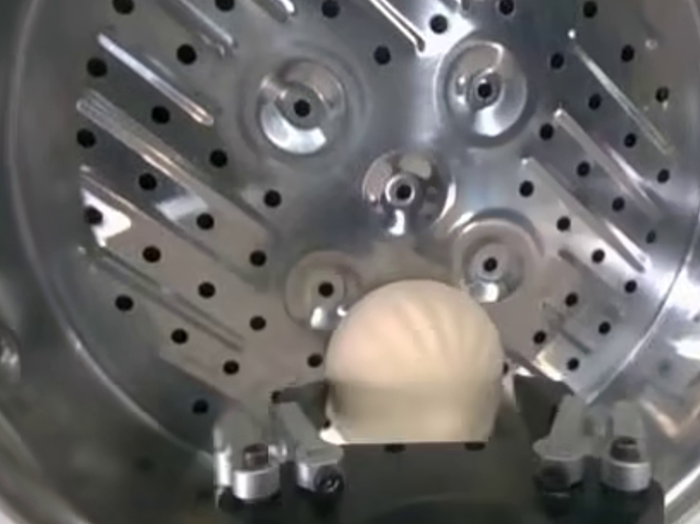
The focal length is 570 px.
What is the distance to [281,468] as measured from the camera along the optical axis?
0.16 meters

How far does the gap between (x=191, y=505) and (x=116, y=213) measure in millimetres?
112

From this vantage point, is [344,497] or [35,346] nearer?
[344,497]

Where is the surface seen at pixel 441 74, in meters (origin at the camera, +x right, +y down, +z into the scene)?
(0.035, -0.072, 0.215)

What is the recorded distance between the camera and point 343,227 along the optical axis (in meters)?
0.23

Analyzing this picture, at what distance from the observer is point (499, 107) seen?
0.728 feet

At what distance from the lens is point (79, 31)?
7.77 inches

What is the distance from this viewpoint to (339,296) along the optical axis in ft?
0.77

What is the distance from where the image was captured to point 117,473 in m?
0.20

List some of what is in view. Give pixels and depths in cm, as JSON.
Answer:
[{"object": "baozi", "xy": [415, 359], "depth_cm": 20.9}, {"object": "perforated floor", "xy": [202, 169], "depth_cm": 21.5}]

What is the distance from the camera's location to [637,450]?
5.67 inches

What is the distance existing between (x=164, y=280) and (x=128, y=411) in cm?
5.1

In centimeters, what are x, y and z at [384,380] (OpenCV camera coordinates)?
(1.3, 4.4, 20.9)

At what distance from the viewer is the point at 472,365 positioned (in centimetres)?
21.1

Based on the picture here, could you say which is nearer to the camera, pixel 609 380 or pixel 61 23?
pixel 61 23

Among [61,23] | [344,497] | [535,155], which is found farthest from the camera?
[535,155]

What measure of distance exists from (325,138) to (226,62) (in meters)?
0.04

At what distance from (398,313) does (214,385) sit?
0.283 feet
